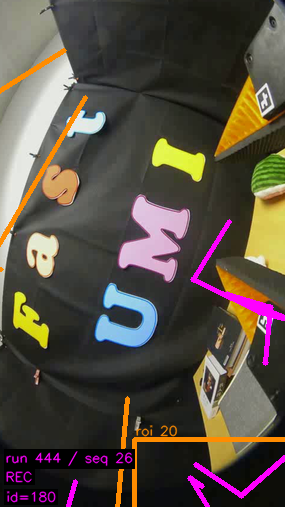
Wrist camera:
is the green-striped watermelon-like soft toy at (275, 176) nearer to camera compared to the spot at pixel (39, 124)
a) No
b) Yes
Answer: b
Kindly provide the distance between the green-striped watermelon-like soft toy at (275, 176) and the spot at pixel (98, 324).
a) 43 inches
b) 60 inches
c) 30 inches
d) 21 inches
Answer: a
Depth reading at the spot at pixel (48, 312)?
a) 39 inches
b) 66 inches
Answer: a
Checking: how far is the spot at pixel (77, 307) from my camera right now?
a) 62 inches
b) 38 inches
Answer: b
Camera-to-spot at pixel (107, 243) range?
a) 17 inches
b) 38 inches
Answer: b
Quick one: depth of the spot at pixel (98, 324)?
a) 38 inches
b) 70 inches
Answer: a
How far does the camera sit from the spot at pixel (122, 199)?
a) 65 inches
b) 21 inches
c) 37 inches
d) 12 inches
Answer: c
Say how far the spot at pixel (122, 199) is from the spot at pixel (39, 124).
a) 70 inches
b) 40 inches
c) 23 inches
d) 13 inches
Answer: b
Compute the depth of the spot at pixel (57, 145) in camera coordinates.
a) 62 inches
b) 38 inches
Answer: b
